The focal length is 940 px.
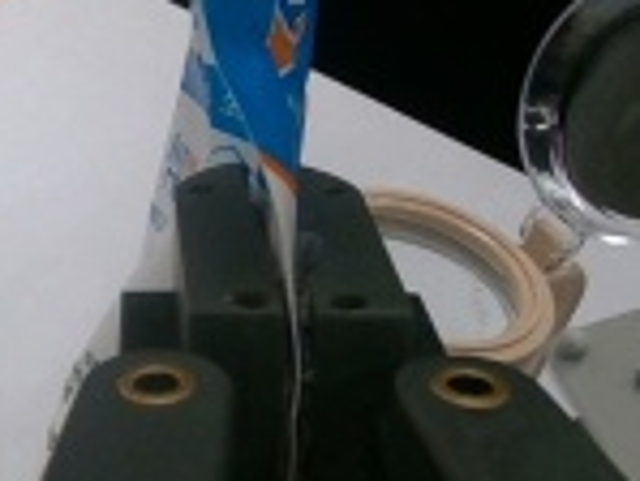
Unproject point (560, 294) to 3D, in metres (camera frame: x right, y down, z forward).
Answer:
(0.074, 0.017, 0.305)

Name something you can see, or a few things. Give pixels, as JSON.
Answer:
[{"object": "ring", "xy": [521, 315]}]

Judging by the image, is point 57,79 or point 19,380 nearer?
point 19,380

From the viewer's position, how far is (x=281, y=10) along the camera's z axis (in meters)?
0.10

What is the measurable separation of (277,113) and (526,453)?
0.161 ft

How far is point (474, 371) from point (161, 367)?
0.088ft

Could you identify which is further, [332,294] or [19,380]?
[19,380]

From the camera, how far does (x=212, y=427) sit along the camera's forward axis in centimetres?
7.1

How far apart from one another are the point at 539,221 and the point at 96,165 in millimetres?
223

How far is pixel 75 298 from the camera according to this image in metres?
0.36

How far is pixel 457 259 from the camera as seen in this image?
311 mm

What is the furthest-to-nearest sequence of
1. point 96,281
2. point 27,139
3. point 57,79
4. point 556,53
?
1. point 57,79
2. point 27,139
3. point 96,281
4. point 556,53

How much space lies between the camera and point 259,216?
104 millimetres

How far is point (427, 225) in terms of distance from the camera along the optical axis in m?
0.31

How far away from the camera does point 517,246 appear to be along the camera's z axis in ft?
0.99

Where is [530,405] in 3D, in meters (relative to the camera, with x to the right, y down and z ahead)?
(0.017, 0.013, 0.078)

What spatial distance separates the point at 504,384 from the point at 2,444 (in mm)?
258

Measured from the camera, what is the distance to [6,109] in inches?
18.01
